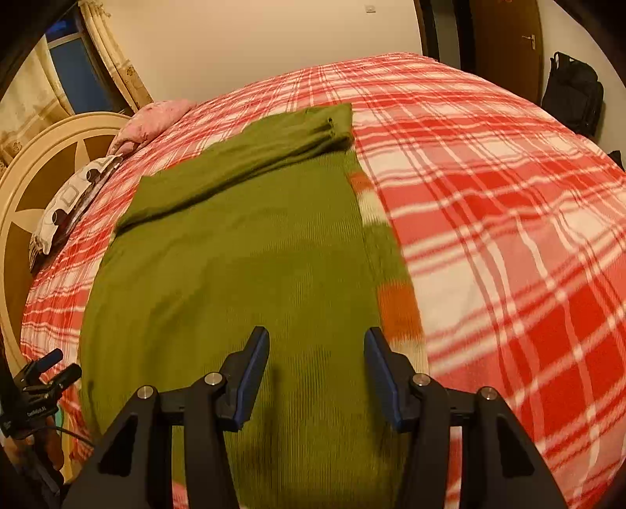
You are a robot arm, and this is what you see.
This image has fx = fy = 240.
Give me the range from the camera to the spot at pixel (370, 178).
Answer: The camera is 0.22 m from the spot at pixel (370, 178).
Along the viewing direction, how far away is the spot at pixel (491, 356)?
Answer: Estimated at 0.10 m.
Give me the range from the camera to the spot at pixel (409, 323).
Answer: It's about 0.13 m away.
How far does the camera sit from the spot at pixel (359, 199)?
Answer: Maybe 0.20 m.
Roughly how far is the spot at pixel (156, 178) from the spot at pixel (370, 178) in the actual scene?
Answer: Just about 0.41 m.
